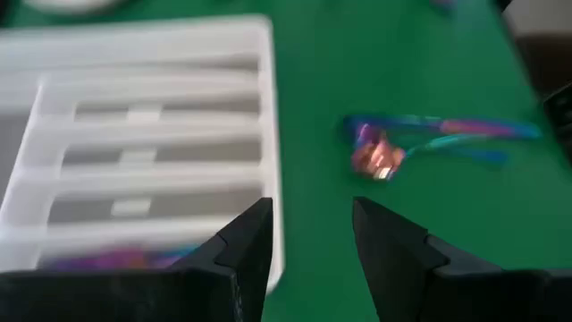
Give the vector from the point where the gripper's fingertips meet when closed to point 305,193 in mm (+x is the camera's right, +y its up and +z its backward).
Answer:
(9, -14, -218)

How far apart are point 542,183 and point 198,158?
0.40 meters

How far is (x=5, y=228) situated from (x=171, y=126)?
18.5 centimetres

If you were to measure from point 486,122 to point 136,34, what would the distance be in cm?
44.8

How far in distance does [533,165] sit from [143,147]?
0.46m

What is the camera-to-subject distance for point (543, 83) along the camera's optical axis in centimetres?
38.2

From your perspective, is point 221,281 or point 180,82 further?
point 180,82

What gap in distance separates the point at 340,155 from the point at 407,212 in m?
0.10

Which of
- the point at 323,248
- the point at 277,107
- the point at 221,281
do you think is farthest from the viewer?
the point at 277,107

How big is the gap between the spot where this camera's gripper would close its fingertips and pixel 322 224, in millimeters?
211

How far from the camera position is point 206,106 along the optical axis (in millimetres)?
371

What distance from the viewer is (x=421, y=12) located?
17.14 inches

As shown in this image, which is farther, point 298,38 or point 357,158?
point 298,38

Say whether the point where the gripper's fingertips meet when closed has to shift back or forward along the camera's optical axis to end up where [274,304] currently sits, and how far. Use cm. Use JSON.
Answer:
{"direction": "forward", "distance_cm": 17.4}

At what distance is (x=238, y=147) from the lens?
347mm

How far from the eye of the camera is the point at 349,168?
0.34 meters

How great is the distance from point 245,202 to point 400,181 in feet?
0.58

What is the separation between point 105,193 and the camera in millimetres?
324

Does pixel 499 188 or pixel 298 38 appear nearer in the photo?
pixel 499 188

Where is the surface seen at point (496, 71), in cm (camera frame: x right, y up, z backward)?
(28.4, 12.7, -39.1)

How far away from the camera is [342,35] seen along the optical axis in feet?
1.38

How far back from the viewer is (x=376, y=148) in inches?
13.29

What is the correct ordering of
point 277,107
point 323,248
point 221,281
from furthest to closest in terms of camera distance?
point 277,107 > point 323,248 > point 221,281

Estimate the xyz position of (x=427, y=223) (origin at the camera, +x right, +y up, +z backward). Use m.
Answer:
(0.151, -0.064, -0.312)

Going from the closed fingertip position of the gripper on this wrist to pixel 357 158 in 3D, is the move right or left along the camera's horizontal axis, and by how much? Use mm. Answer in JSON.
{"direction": "right", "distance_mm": 68}

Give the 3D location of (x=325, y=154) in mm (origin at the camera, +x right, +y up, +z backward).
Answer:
(44, 12, -346)

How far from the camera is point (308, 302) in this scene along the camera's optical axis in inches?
11.18
